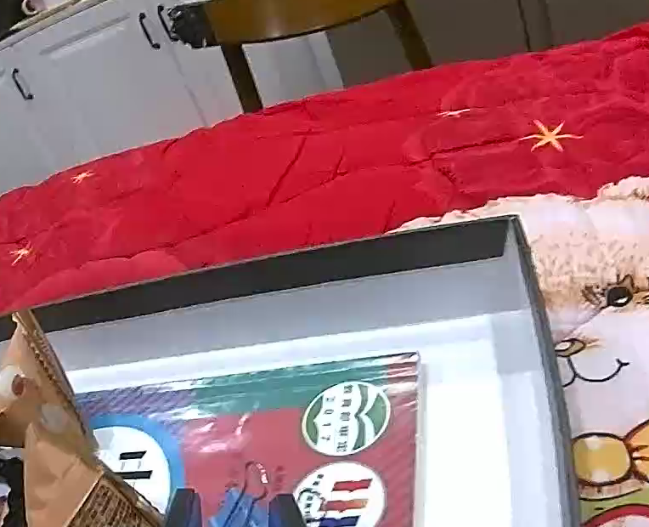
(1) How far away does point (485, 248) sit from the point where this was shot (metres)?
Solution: About 0.22 metres
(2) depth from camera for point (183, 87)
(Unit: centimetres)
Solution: About 171 centimetres
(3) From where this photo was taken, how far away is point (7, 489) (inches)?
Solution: About 9 inches
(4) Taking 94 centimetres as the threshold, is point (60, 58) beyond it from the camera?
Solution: Yes
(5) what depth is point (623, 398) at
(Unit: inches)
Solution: About 7 inches
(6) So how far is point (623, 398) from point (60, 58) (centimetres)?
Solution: About 182 centimetres
